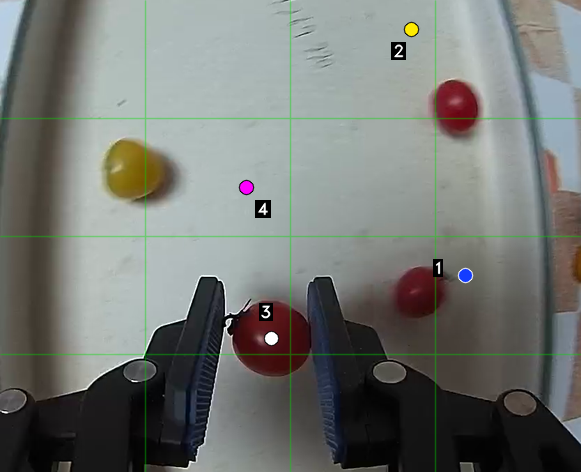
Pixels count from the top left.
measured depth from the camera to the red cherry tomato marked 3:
11.3 cm
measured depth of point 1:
17.8 cm
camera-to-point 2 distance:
18.3 cm
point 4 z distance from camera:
16.5 cm
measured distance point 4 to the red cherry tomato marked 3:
7.0 cm
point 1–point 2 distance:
11.7 cm
